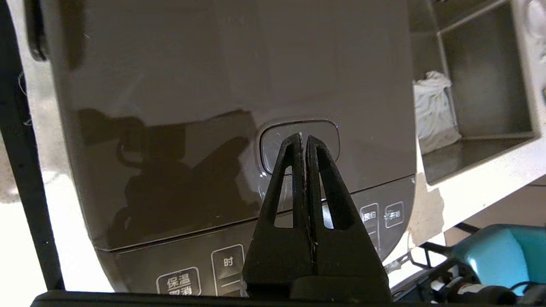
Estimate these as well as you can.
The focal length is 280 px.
### Say the depth of the spot at pixel (24, 168). [centimetres] No need to be exact.
28

### How far back from the lens is the spot at pixel (160, 221)? [centimetres] No need to be exact.
15

### How far away does the spot at pixel (511, 260) sit from the point where this was shot? [centimetres] No need to be exact.
108

### What's the range from the camera to the spot at pixel (379, 136)? [centimetres] No need to be exact.
21

### What's the depth of the spot at pixel (75, 44) in this frame? [centimetres] No need to be exact.
13

### How far away from the viewer does the spot at pixel (379, 219) sit? [centimetres] No need to be exact.
22

### Camera-to-spot at pixel (150, 270) range? [centimetres] No need to be exact.
15

### Not the pixel distance, the real one: how far is the spot at pixel (150, 270) from the spot at pixel (511, 260)? [centimetres] No need to be exact.
140

